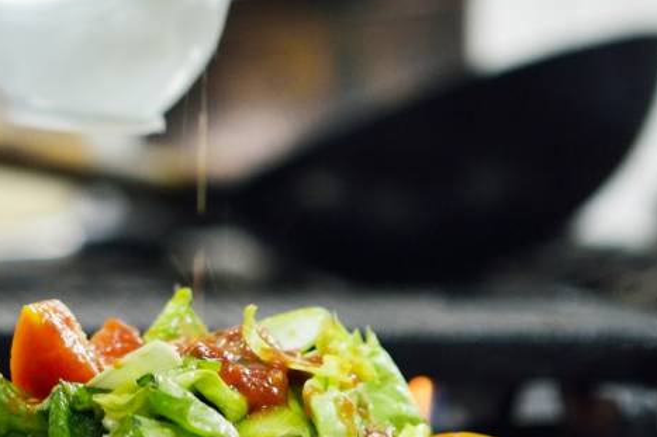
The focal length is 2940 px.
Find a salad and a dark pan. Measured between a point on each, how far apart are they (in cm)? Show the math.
Salad: pixel (196, 434), depth ≈ 73.0 cm
Dark pan: pixel (460, 166), depth ≈ 136.1 cm
Difference across the image ≈ 13.0 cm
Depth difference = 136.1 - 73.0 = 63.1 cm
Distance = √(difference across the image² + depth difference²) = √(13.0² + 63.1²) = 64.4 cm
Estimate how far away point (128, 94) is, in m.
0.98
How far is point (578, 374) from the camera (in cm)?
102.0
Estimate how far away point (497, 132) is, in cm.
135.2
